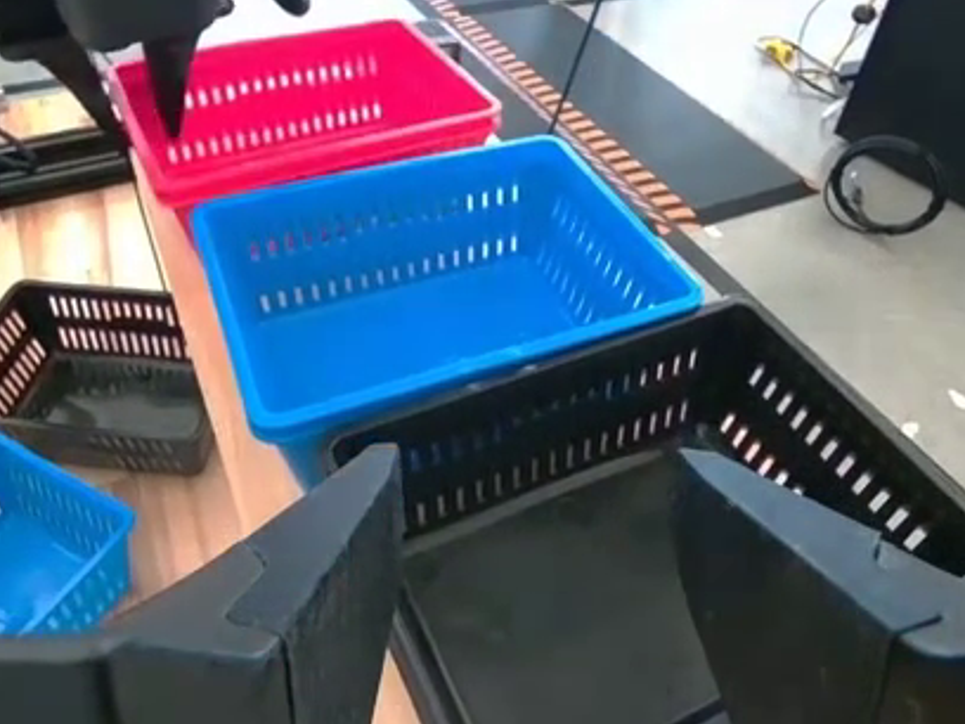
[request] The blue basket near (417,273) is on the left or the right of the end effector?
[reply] left
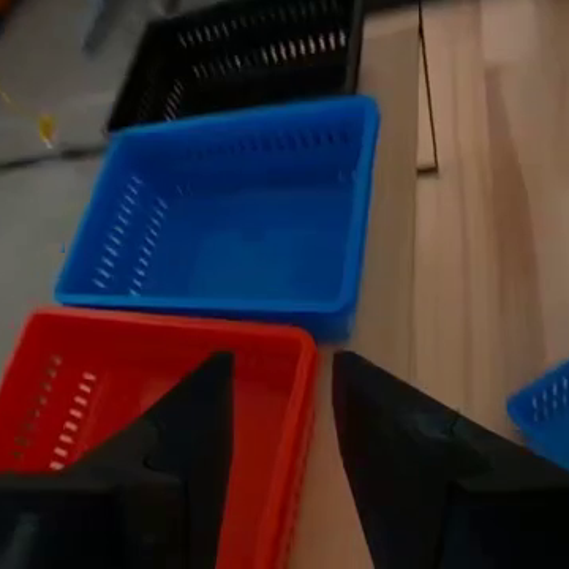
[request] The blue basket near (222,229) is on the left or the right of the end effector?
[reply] left
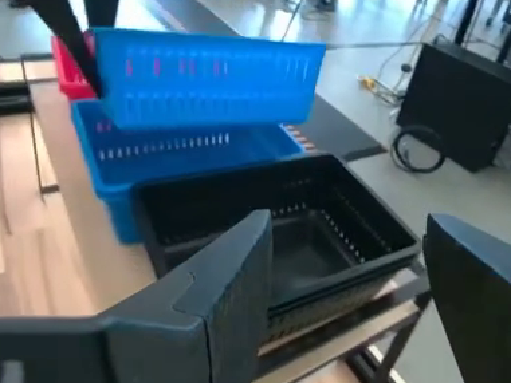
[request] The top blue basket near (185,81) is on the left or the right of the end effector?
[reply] left
